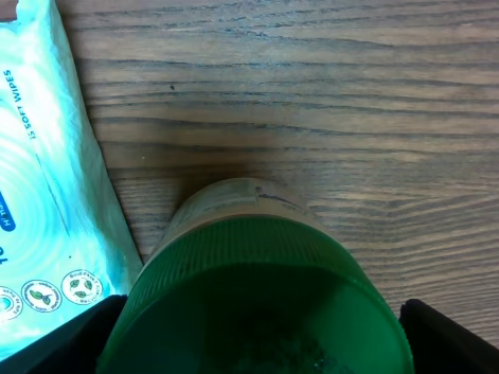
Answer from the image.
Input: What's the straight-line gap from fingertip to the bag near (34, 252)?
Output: roughly 8.6 cm
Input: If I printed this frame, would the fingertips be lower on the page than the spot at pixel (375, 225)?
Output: yes
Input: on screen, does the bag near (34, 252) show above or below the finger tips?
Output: above
